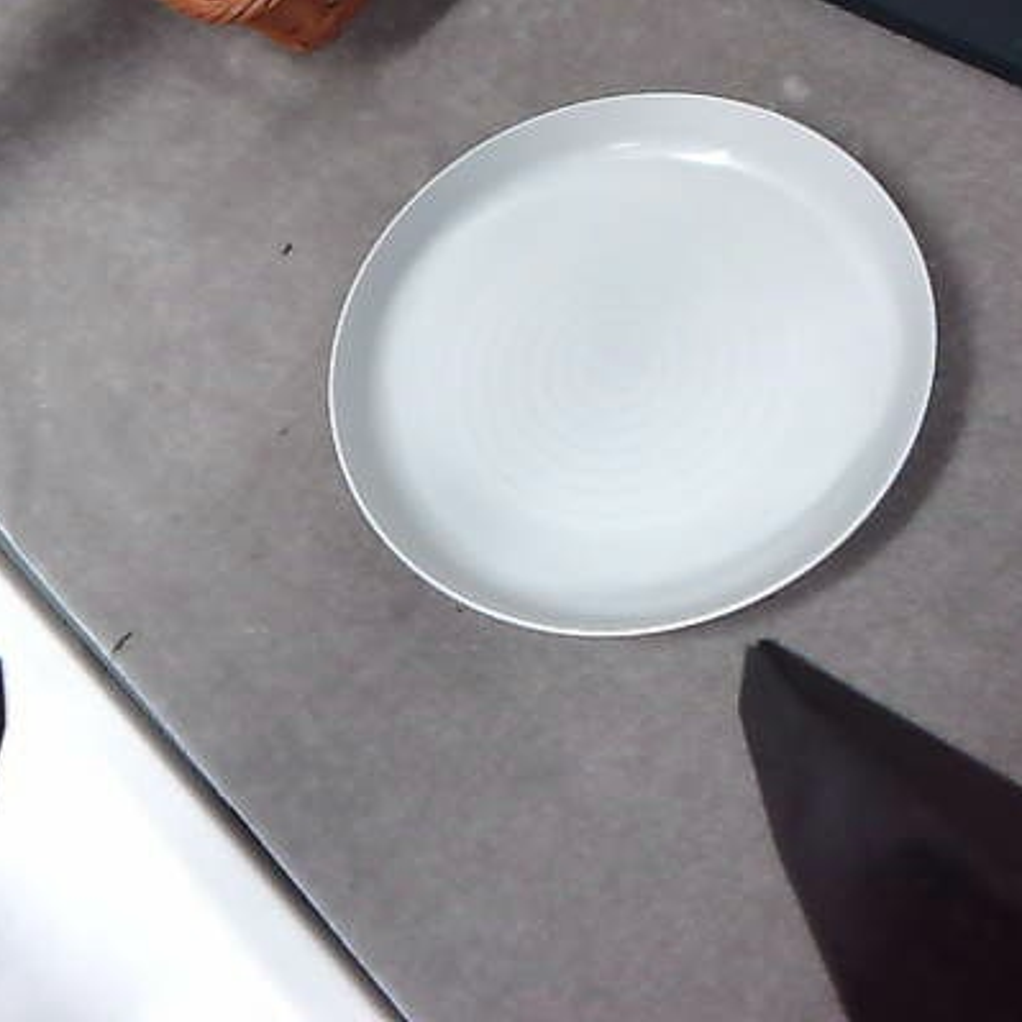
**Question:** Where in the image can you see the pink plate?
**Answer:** Pink plate not found.

